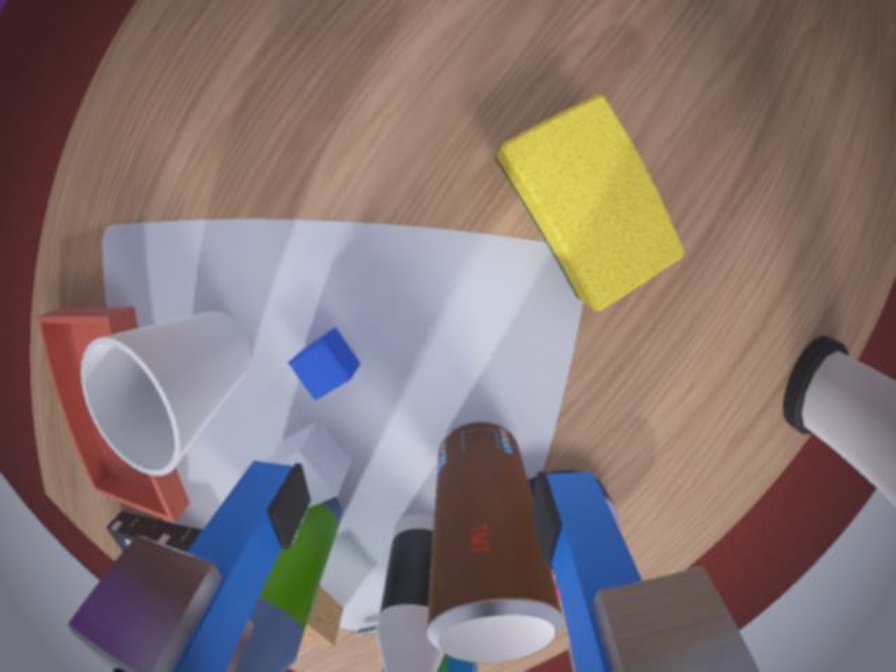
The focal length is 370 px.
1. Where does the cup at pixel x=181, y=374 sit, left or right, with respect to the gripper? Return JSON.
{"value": "left"}
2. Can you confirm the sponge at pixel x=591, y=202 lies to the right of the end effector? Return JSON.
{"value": true}
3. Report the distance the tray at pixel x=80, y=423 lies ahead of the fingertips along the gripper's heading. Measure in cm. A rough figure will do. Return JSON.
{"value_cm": 10}
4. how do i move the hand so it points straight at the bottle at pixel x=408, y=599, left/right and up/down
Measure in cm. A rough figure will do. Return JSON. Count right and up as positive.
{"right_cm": -2, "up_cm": -13}
